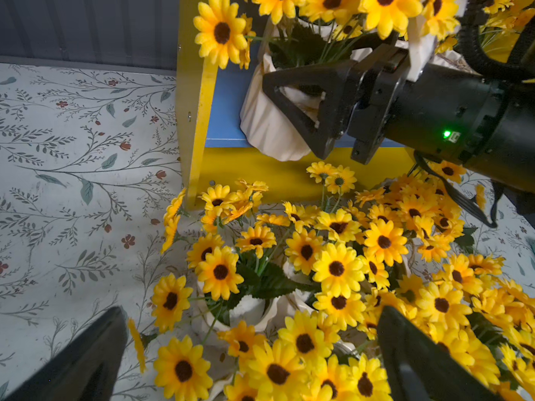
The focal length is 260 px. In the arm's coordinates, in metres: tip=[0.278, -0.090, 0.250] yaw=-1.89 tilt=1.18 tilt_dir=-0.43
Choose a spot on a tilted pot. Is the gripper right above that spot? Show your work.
Tilted pot: pixel (264, 130)
Where the gripper would land: (191, 373)
Offset right in the picture ≈ 0.032 m
Offset up in the picture ≈ 0.174 m
Picture right, in the arm's axes = (cos(yaw), sin(yaw)) = (cos(-1.89), sin(-1.89)) = (-0.314, -0.949)
Picture up, in the arm's axes = (-sin(yaw), cos(yaw)) = (0.949, -0.314)
Move = offset right · picture right + offset up · picture up = 0.032 · (-0.314, -0.949) + 0.174 · (0.949, -0.314) = (0.155, -0.085) m
Goal = tip + move = (0.278, -0.090) + (0.155, -0.085) = (0.433, -0.175) m
Length of the move = √(0.155² + (-0.085)²) = 0.177 m
Lined up (within 0.02 m)? 0.177 ≥ 0.02, so no
